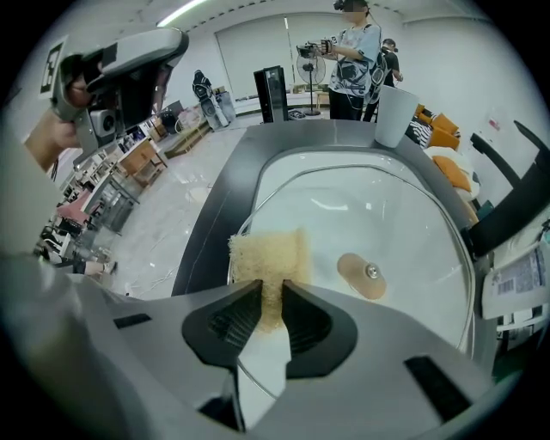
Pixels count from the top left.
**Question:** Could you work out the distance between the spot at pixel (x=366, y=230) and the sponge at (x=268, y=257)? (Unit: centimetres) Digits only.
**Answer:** 13.2

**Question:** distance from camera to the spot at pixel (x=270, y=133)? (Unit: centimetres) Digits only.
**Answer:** 29.9

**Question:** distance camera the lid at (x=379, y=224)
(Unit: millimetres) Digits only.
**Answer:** 147

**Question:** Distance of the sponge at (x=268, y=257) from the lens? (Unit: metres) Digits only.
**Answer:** 0.105

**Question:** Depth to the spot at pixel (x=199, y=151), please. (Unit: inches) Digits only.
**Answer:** 89.4

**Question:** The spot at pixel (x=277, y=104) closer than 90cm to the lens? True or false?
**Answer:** false

